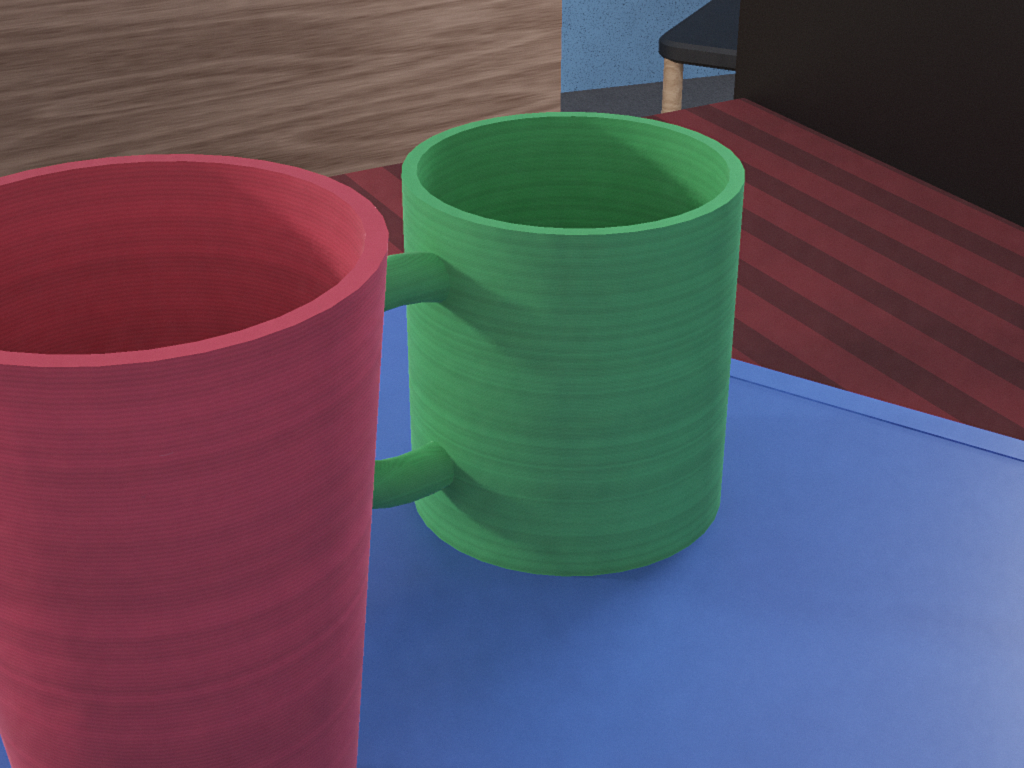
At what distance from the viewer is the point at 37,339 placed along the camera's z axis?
23.2 centimetres

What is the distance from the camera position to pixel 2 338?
0.23 m

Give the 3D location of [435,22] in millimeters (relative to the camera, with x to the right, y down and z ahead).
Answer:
(-63, -296, 1280)

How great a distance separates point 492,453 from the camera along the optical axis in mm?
315

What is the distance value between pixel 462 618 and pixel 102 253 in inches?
4.50

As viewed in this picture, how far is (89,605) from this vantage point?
19.4cm

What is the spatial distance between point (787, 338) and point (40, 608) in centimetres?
61.3

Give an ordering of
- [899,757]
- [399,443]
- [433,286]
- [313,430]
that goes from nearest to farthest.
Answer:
1. [313,430]
2. [899,757]
3. [433,286]
4. [399,443]

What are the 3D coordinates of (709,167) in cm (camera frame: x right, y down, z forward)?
(4.2, -4.6, 33.0)

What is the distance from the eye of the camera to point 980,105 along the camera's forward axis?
90.5cm

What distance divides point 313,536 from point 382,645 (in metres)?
0.11

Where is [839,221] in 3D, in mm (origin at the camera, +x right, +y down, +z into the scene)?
(189, -94, 906)

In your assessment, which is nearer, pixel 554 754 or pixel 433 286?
pixel 554 754

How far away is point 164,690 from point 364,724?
8.7cm

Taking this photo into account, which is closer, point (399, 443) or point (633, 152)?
point (633, 152)

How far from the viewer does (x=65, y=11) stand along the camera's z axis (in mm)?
1131

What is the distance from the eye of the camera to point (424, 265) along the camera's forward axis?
300 mm

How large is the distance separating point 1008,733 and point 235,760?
0.476 feet

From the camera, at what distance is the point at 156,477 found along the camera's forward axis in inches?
7.23

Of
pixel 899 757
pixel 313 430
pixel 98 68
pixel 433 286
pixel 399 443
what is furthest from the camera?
pixel 98 68

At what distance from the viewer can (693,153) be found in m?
0.34

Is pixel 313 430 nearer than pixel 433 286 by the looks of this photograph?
Yes

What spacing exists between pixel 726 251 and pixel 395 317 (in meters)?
0.14
